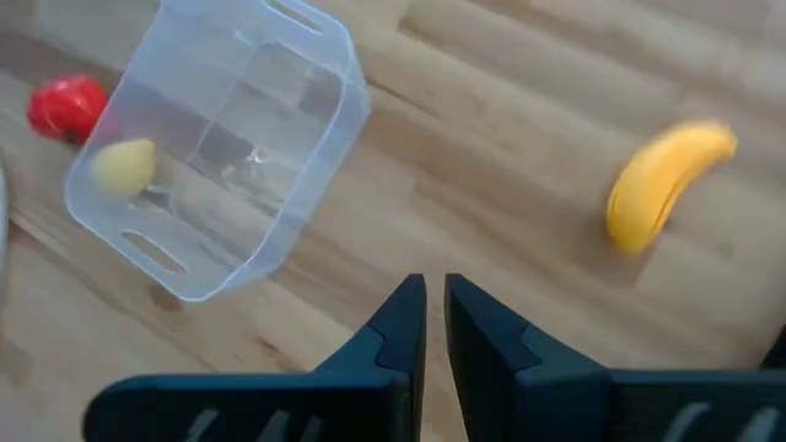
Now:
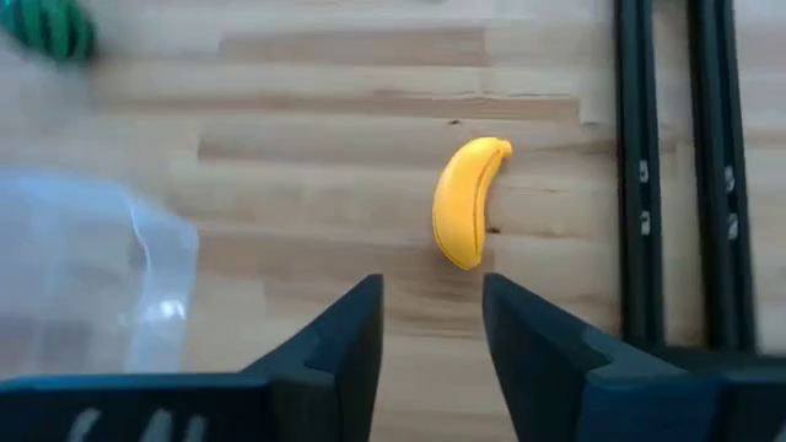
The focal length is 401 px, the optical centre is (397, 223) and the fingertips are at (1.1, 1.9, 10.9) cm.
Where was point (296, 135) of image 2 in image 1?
[505, 43]
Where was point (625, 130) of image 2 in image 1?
out of view
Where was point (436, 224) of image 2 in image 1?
[617, 194]
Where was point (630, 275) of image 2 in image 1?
out of view
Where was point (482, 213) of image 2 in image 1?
[671, 204]
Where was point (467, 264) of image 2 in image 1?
[631, 245]
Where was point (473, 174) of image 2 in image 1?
[682, 165]
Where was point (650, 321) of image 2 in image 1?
out of view
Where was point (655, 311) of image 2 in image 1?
out of view
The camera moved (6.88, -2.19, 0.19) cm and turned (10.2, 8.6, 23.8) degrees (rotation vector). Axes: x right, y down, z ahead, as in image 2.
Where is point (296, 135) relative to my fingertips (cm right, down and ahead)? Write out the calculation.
In image 1: (505, 43)
Lens distortion: small
Corrected for the turn = (505, 43) rotated by (-10.2, -8.6, -23.8) degrees = (379, 110)
Parallax in x = 379 - 296 = 83 px
Pixels from centre = 379 - 397 = -18 px
Depth = (focal length * move right - pixels from centre * move ahead) / parallax = (401 * 6.88 - (-18) * 0.19) / 83 = (2758.88 - (-3.42)) / 83 = 2762.3 / 83 = 33.3 cm
Right of the camera = (x - centre x) * depth / focal length = (296 - 397) * 33.3 / 401 = -8.4 cm
Down from the camera = (y - centre y) * depth / focal length = (135 - 223) * 33.3 / 401 = -7.3 cm
Offset = (right, down, depth) - fingertips = (-8.4, -7.3, 33.3) - (1.1, 1.9, 10.9) = (-9.5, -9.2, 22.4) cm
Between the fingers? no
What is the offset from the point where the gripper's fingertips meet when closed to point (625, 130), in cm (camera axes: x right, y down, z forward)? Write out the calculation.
In image 1: out of view, so can't triangulate
Depth ≈ 29.4 cm
Right of the camera ≈ 16.9 cm
Down from the camera ≈ -6.8 cm
Offset = (right, down, depth) - fingertips = (16.9, -6.8, 29.4) - (1.1, 1.9, 10.9) = (15.8, -8.7, 18.5) cm
Between the fingers? no
